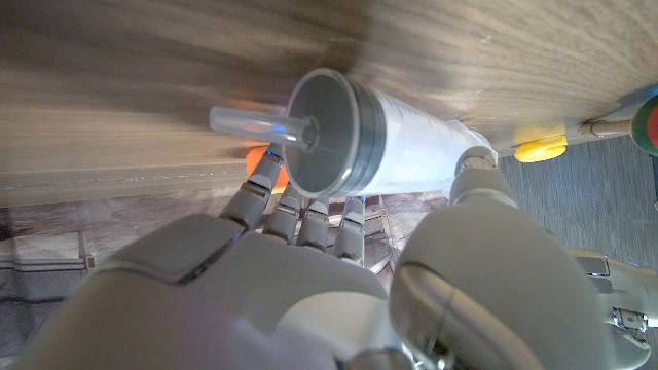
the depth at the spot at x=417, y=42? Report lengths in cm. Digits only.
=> 8.2
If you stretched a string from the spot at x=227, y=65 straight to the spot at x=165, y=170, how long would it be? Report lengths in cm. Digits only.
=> 23.8
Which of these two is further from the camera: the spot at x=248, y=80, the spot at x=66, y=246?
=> spot at x=66, y=246
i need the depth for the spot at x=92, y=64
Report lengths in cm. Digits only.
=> 7.2
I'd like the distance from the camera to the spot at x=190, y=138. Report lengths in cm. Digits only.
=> 15.7
